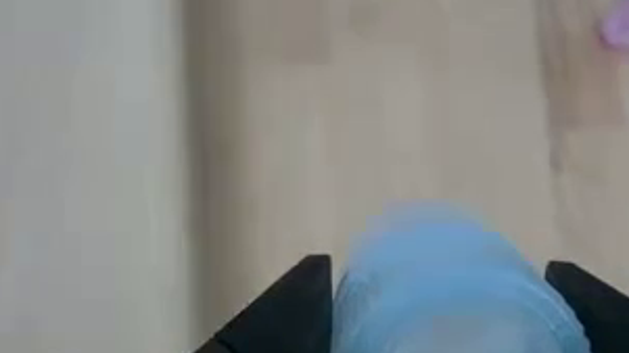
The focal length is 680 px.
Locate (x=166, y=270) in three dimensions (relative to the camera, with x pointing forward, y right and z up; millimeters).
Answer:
(265, -56, -36)

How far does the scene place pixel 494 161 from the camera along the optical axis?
0.29 m

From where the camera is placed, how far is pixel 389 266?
0.09 metres

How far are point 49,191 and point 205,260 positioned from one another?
0.233ft

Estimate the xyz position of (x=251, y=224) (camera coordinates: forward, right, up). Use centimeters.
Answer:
(30.6, -2.7, -2.1)

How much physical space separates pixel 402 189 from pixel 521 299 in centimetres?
22.2

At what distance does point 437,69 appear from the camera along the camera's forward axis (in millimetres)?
302

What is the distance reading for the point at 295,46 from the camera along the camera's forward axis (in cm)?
31.5

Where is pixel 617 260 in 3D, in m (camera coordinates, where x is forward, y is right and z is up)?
(0.278, 0.130, -0.036)

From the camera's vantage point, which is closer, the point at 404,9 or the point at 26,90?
the point at 26,90

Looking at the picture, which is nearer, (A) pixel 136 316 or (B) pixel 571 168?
(A) pixel 136 316

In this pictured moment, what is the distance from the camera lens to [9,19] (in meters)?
0.29

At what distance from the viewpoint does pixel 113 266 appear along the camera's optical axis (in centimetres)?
26.8

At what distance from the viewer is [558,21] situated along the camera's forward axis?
29.6 centimetres

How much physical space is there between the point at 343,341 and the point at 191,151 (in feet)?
0.68

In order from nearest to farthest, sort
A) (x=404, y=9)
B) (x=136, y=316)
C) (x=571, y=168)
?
(x=136, y=316) → (x=571, y=168) → (x=404, y=9)

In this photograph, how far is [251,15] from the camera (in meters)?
0.32

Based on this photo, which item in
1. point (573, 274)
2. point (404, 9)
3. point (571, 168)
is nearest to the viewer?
point (573, 274)

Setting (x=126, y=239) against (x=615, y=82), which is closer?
(x=126, y=239)

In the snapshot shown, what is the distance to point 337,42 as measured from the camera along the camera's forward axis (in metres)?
0.31

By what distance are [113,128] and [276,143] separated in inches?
2.78

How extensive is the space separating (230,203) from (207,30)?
0.270ft
